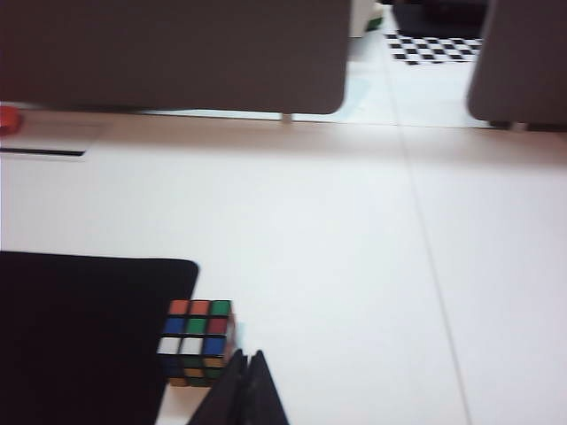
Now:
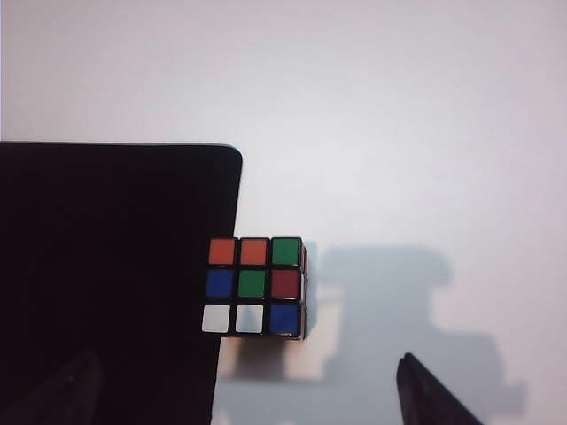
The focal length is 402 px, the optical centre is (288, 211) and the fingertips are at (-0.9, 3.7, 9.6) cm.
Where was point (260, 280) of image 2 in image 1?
[201, 324]
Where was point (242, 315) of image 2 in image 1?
[187, 344]
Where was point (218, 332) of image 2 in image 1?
[169, 354]
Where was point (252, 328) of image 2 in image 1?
[193, 352]
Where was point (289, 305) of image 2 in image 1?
[218, 339]
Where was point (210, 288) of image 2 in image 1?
[167, 328]
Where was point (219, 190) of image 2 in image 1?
[180, 288]
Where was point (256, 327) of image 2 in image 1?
[195, 351]
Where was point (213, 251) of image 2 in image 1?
[172, 307]
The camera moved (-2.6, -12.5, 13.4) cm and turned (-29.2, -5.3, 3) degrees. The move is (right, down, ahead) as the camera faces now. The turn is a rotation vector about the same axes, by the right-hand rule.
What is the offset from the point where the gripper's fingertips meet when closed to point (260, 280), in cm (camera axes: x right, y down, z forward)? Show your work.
In image 1: (201, 324)
Lens distortion: small
Without the rotation = (201, 324) rotated by (29.2, 5.3, -3) degrees = (241, 118)
Disparity in y = 118 − 280 = -162 px
Pixels from centre = 118 − 211 = -93 px
Depth = (focal length × move down − pixels from centre × move ahead) ÷ disparity = (402 × (-12.5) − (-93) × 13.4) ÷ (-162) = (-5025 − (-1246.2)) ÷ (-162) = -3778.8 ÷ (-162) = 23.3 cm
Right of the camera = (x − centre x) × depth ÷ focal length = (260 − 288) × 23.3 ÷ 402 = -1.6 cm
Down from the camera = (y − centre y) × depth ÷ focal length = (280 − 211) × 23.3 ÷ 402 = 4.0 cm
From the fingertips = (right, down, depth) − fingertips = (-1.6, 4.0, 23.3) − (-0.9, 3.7, 9.6) = (-0.7, 0.3, 13.7) cm
Between the fingers? no
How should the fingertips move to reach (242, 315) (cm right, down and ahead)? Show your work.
In image 1: (187, 344)
Lens distortion: small
Without the rotation = (187, 344) rotated by (29.2, 5.3, -3) degrees = (231, 137)
Disparity in y = 137 − 315 = -178 px
Pixels from centre = 137 − 211 = -74 px
Depth = (focal length × move down − pixels from centre × move ahead) ÷ disparity = (402 × (-12.5) − (-74) × 13.4) ÷ (-178) = (-5025 − (-991.6)) ÷ (-178) = -4033.4 ÷ (-178) = 22.7 cm
Right of the camera = (x − centre x) × depth ÷ focal length = (242 − 288) × 22.7 ÷ 402 = -2.6 cm
Down from the camera = (y − centre y) × depth ÷ focal length = (315 − 211) × 22.7 ÷ 402 = 5.9 cm
From the fingertips = (right, down, depth) − fingertips = (-2.6, 5.9, 22.7) − (-0.9, 3.7, 9.6) = (-1.7, 2.2, 13.1) cm
Between the fingers? no
